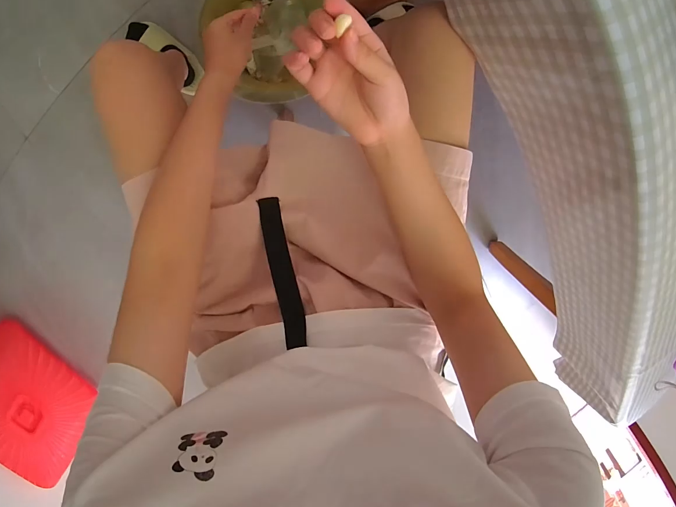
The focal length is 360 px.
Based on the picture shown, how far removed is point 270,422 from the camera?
0.230m

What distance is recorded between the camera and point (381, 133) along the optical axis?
278 millimetres

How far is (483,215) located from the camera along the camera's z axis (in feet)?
3.596

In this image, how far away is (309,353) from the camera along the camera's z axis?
1.104 feet

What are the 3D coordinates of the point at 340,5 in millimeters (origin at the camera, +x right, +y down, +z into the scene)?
(7, -159, 191)

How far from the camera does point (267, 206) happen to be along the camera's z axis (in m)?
0.390

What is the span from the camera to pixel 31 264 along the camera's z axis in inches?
31.49

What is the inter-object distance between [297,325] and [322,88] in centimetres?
23.3

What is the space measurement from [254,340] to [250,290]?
0.058 metres

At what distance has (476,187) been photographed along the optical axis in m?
1.091

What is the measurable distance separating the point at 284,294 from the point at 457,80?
316 mm

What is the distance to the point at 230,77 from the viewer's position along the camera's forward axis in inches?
13.33

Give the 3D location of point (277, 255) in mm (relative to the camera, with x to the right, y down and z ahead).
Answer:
(-65, 2, 384)

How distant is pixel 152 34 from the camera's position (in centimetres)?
59.7

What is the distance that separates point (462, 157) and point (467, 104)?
6.9cm

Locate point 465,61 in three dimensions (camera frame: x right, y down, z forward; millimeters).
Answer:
(158, -220, 360)

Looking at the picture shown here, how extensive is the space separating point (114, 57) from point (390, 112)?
29.0 centimetres
